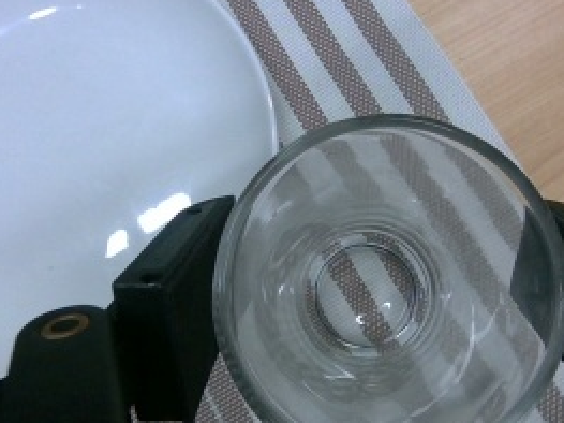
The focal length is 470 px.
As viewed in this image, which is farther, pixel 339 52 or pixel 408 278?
pixel 339 52

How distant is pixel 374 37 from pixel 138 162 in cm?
12.0

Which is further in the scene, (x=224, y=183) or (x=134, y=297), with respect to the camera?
(x=224, y=183)

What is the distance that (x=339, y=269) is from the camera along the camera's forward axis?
7.25 inches

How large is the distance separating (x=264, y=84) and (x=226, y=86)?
0.064ft

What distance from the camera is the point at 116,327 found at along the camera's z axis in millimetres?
75

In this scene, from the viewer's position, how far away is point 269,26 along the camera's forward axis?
8.69 inches

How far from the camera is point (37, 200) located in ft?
0.729

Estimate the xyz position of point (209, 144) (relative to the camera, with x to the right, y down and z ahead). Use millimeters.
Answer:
(-31, -29, 208)

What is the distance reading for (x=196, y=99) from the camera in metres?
0.213

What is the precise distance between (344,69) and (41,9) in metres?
0.147

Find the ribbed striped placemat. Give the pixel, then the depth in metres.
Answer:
(335, 44), 0.213 metres

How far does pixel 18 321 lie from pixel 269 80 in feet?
0.495

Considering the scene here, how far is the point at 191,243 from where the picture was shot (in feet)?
0.281

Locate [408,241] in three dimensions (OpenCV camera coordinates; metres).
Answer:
(0.047, 0.011, 0.167)

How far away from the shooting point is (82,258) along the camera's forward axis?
0.214m

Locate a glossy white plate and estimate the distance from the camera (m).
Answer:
[46,140], 0.226 m

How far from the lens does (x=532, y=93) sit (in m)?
0.192

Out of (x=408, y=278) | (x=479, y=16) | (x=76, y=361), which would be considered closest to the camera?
(x=76, y=361)
